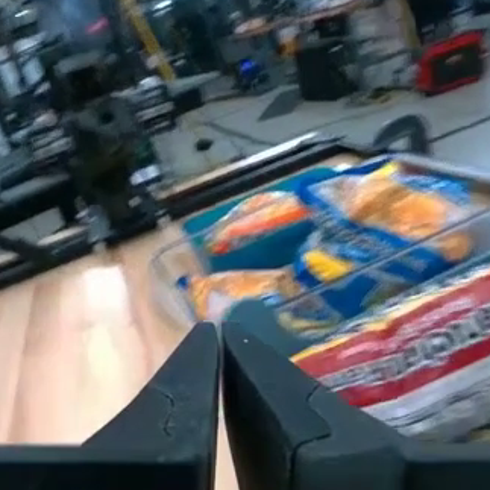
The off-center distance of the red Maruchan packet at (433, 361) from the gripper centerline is 8.5 cm to the right.
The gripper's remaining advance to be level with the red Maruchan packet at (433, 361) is 6.1 cm.
